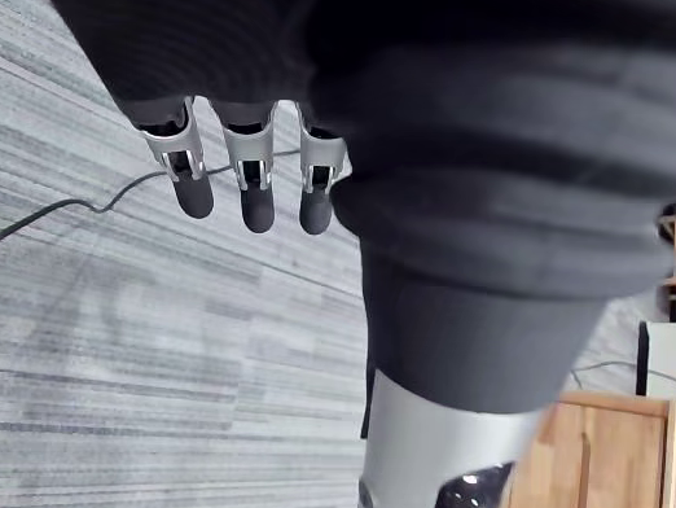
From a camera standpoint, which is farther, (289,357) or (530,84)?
(289,357)

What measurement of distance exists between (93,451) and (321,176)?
57.0cm

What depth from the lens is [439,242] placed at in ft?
0.188

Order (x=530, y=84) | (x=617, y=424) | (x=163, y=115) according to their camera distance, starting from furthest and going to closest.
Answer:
(x=617, y=424) → (x=163, y=115) → (x=530, y=84)

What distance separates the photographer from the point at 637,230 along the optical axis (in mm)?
59

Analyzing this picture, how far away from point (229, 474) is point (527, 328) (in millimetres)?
687

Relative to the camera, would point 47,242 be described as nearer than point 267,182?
No

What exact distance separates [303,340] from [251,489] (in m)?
0.263

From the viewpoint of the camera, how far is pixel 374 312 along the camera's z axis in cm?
7.5

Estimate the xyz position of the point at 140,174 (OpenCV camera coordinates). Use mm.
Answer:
(-300, -120, 599)

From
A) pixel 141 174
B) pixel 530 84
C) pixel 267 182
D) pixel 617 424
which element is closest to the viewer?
pixel 530 84

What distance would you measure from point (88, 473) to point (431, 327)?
2.070ft

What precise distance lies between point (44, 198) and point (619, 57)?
2.122 feet

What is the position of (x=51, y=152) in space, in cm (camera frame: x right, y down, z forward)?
(-39.1, -13.8, 53.7)

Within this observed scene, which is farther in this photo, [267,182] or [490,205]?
[267,182]

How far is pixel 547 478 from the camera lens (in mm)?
1024

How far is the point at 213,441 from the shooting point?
0.607 metres

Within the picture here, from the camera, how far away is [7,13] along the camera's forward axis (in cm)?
52.3

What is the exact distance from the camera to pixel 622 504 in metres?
0.871

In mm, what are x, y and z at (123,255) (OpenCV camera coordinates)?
(-309, 3, 561)

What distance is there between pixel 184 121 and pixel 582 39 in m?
0.111

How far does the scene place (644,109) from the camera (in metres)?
0.047

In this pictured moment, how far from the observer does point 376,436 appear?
0.086 m
